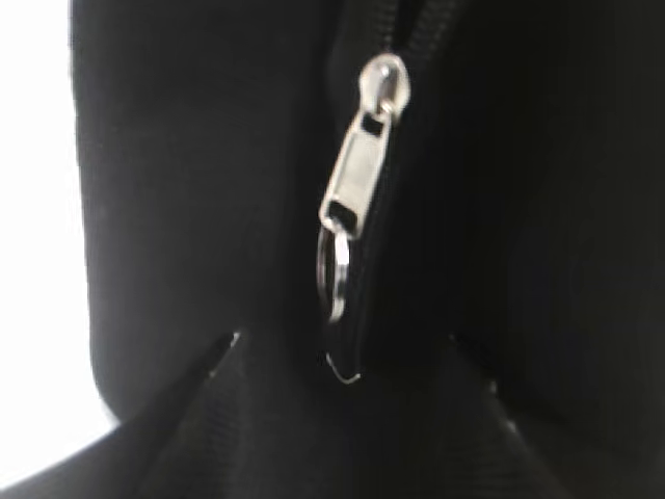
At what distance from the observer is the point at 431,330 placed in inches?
4.43

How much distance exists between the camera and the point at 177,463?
7.2 centimetres

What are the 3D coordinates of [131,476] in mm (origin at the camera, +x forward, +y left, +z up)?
(65, 26, -30)

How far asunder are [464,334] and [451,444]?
23mm

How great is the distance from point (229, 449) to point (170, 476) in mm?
33

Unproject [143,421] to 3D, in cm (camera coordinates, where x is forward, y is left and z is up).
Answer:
(8.0, 3.0, -2.9)

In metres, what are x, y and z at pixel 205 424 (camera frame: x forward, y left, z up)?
(0.086, 0.022, -0.032)

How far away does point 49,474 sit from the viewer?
0.066 metres

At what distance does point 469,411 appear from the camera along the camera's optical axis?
0.094 metres

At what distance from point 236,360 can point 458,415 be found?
0.150 feet

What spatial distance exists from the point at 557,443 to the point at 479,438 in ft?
0.055

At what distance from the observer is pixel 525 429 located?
0.078 metres

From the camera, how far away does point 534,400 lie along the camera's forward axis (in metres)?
0.088

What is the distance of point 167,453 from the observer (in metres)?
0.071

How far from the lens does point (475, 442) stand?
92 mm

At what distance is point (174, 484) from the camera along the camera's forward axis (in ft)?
0.228
